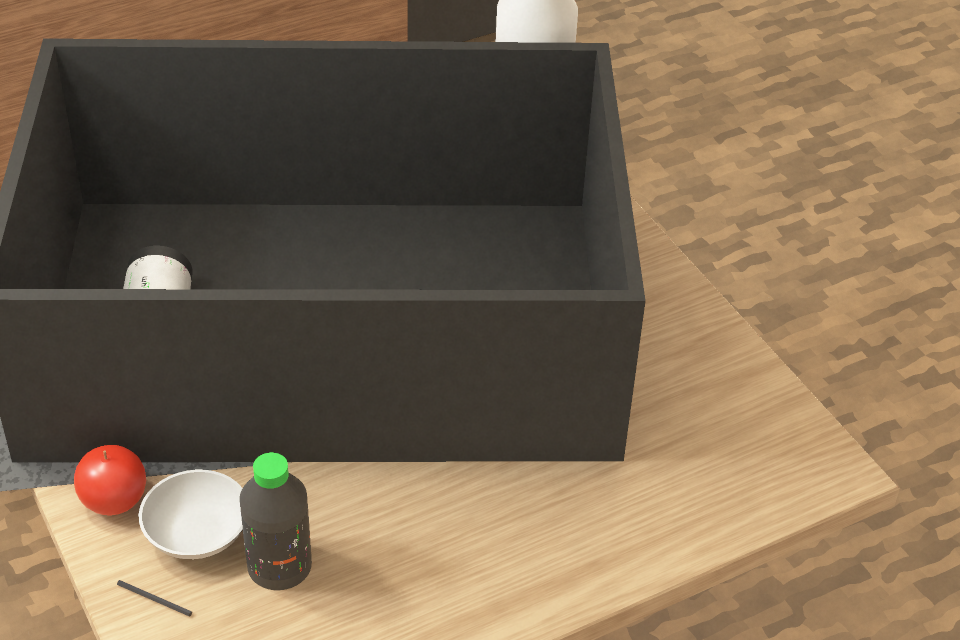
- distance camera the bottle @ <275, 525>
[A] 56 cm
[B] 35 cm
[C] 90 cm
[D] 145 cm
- D
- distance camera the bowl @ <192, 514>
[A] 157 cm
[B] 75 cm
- A
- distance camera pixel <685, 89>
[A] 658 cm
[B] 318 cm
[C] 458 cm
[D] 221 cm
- B
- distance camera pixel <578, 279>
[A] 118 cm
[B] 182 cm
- B
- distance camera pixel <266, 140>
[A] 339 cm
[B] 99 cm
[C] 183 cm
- C
